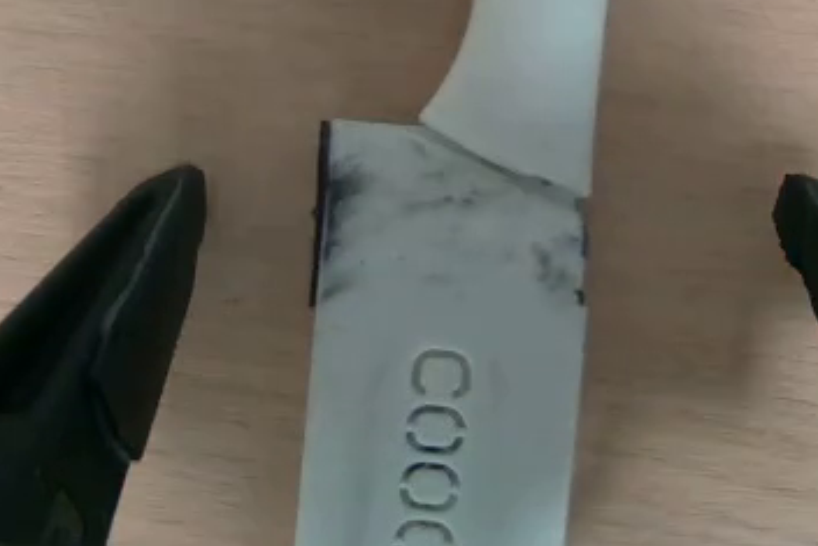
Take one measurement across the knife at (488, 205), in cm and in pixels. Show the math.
True size ≈ 4.5 cm
Edge pixels: (320, 188), (586, 216)
Apparent size = √((586 - 320)² + (216 - 188)²) = 267 px
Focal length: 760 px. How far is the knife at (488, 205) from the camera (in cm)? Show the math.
Distance = focal length × true size / apparent size = 760 × 4.5 / 267 = 12.8 cm
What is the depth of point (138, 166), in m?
0.15
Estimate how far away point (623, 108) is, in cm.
15.4
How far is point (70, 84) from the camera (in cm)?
15.1
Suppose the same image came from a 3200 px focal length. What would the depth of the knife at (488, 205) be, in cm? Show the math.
Distance = focal length × true size / apparent size = 3200 × 4.5 / 267 = 53.9 cm
